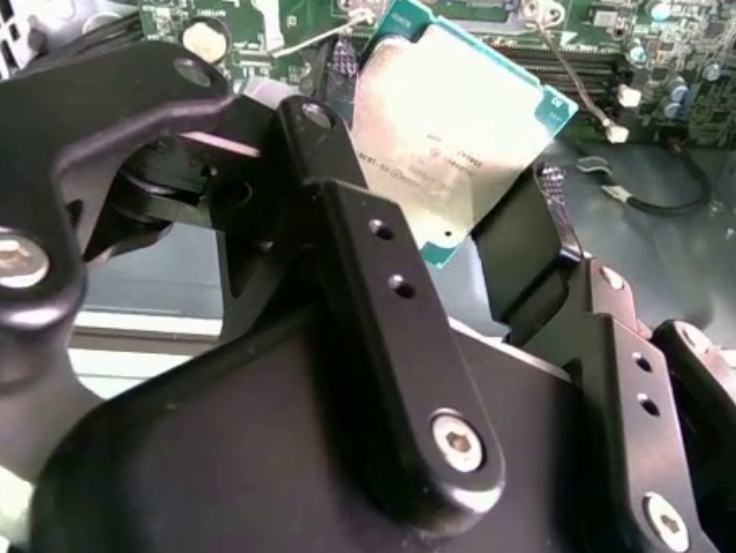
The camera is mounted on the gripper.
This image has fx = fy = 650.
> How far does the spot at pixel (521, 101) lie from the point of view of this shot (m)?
0.140
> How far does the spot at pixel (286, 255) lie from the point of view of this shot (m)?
0.100
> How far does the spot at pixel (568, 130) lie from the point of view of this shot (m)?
0.327
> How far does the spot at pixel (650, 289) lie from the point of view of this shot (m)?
0.262
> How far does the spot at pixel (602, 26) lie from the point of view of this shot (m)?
0.289
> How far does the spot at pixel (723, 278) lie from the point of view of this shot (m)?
0.265
